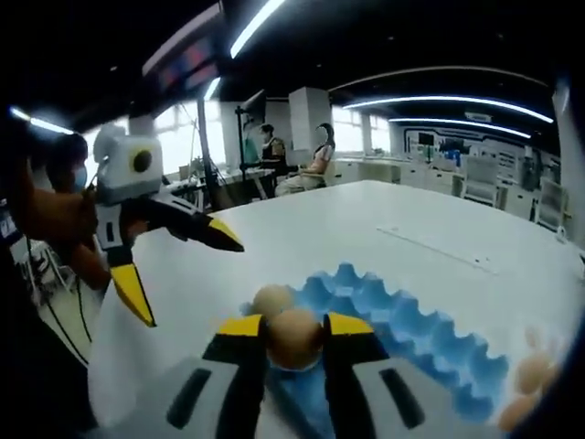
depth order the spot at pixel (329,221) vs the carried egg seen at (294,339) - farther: the spot at pixel (329,221)
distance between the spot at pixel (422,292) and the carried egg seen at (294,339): 19.2 cm
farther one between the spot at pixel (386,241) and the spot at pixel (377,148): the spot at pixel (377,148)
